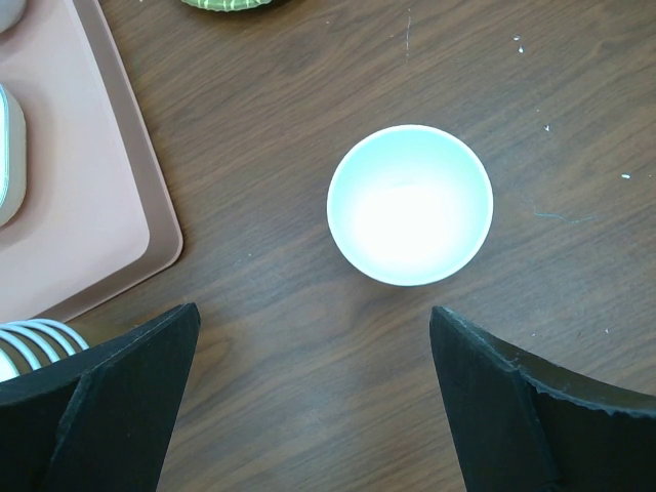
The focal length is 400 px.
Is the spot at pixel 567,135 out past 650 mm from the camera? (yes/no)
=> no
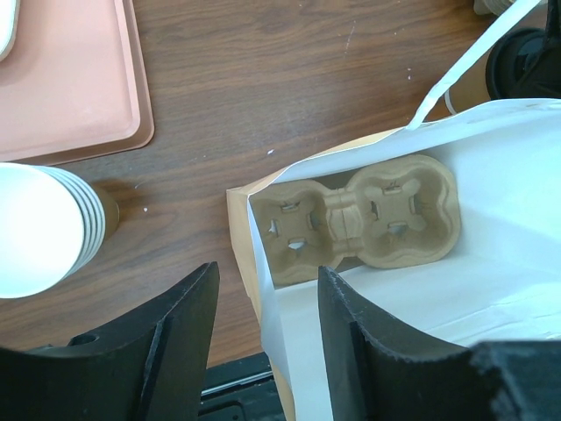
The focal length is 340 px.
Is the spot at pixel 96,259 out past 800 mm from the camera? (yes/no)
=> no
